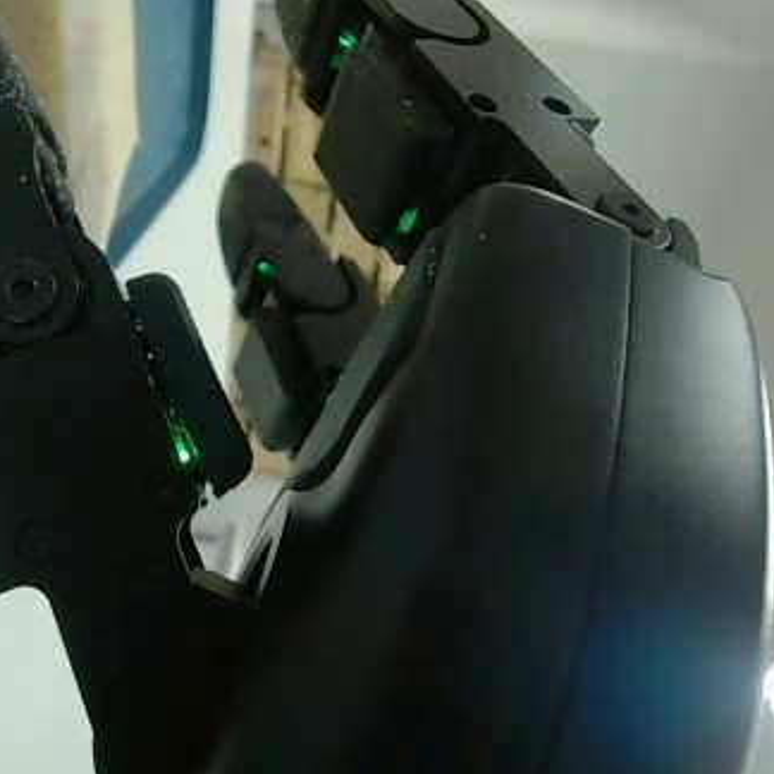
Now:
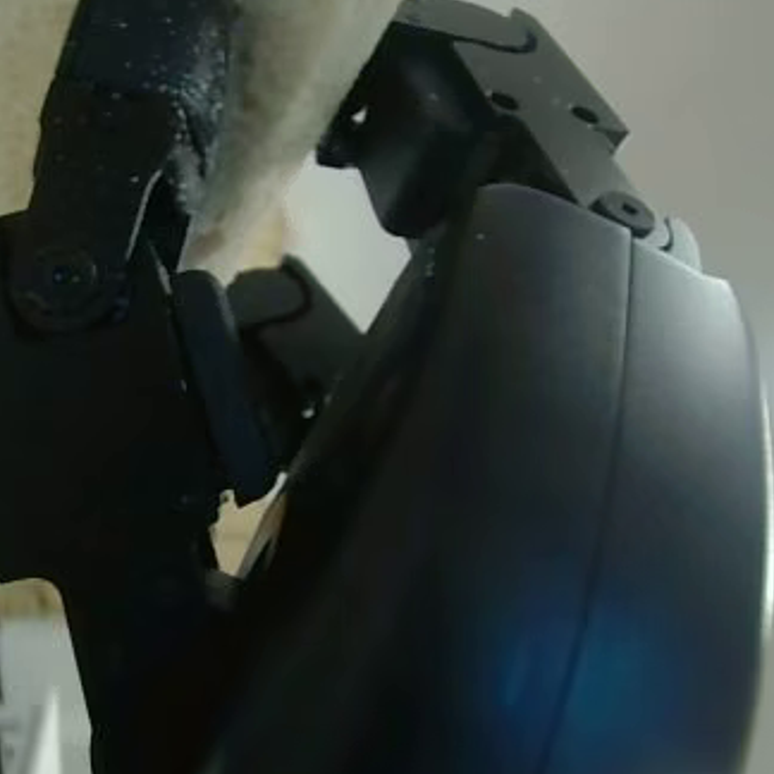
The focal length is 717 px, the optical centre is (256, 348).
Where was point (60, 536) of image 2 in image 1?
on the gripper
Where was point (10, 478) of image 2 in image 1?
on the gripper
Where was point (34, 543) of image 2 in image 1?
on the gripper
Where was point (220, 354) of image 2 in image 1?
on the gripper
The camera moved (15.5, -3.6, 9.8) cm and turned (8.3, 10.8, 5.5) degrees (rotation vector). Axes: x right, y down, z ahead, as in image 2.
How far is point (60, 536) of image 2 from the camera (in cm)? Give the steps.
Match in image 1: it moves with the camera, so can't triangulate
Depth ≈ 7.3 cm
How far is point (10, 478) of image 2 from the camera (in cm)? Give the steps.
Match in image 1: it moves with the camera, so can't triangulate
Depth ≈ 7.4 cm
